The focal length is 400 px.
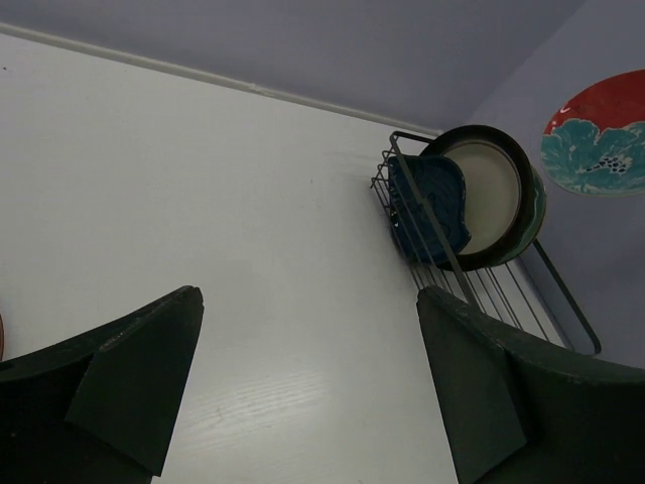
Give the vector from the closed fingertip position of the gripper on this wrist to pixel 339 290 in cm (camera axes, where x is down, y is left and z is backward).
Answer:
(4.3, -2.5, -38.8)

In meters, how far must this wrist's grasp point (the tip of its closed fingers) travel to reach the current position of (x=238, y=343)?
0.303

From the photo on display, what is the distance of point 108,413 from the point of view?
8.6 centimetres

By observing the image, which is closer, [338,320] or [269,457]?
[269,457]

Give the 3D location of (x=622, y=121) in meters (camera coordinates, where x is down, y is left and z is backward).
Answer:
(-0.182, -0.430, -0.564)

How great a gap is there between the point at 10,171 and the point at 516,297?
0.794 m

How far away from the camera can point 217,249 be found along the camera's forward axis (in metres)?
0.478

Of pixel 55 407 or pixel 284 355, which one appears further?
pixel 284 355

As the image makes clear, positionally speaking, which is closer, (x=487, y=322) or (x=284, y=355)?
(x=487, y=322)

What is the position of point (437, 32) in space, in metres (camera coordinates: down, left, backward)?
(-0.411, -0.215, -0.748)

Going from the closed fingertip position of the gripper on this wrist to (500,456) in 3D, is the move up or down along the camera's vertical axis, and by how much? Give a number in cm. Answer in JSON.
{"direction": "down", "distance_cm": 2.8}

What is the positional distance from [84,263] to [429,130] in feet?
2.738

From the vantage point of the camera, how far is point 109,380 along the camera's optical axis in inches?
3.40

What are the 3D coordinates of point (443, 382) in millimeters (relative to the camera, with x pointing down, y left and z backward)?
(42, -37, -122)

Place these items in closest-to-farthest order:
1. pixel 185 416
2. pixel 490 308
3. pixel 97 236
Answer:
pixel 185 416, pixel 97 236, pixel 490 308

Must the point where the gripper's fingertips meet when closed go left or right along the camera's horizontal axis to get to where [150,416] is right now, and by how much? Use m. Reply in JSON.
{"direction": "left", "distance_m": 0.042}

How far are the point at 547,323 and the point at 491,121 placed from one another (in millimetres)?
483

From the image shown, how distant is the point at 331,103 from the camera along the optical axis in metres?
0.829

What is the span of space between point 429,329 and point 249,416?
310 millimetres

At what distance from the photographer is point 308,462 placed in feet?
1.288

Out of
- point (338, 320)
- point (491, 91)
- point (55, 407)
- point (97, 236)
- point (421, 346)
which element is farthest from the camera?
point (491, 91)

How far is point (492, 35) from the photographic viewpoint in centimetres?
78.7

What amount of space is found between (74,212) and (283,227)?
250 mm

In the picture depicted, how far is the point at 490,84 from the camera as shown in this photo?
908mm

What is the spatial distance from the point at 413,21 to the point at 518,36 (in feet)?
0.846

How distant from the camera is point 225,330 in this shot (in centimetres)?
42.7

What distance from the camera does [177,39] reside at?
622 mm
